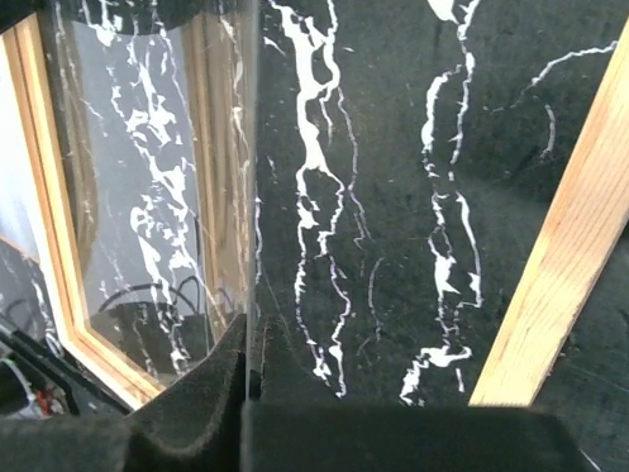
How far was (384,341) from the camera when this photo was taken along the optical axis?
9.54 inches

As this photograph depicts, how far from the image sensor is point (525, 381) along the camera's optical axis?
0.658 feet

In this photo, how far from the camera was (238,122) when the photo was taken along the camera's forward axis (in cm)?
24.4

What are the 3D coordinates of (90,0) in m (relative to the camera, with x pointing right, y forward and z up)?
(-0.113, 0.274, 0.119)

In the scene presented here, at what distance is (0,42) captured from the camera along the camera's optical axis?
0.315 meters

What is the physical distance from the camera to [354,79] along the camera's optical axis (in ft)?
0.656

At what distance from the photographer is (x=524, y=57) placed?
0.537 feet

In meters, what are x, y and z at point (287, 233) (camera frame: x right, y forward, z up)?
(-0.013, 0.253, 0.001)

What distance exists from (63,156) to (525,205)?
0.972 ft

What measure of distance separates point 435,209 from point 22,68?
26.9 centimetres

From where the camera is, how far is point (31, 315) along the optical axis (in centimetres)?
53.3

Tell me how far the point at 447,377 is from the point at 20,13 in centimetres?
28.8

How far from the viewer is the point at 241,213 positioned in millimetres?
268

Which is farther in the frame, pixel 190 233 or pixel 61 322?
pixel 61 322

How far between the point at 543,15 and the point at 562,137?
0.113 ft

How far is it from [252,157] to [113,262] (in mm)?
175

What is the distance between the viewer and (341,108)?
208mm

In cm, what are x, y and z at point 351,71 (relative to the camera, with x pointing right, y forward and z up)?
(1.3, 20.0, 5.9)

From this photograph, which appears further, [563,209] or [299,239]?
[299,239]

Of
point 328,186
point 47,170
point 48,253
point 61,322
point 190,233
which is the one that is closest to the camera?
point 328,186

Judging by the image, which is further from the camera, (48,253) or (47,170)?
(48,253)

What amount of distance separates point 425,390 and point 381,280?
0.175 ft

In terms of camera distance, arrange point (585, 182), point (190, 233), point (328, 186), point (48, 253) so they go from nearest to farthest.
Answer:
point (585, 182) → point (328, 186) → point (190, 233) → point (48, 253)
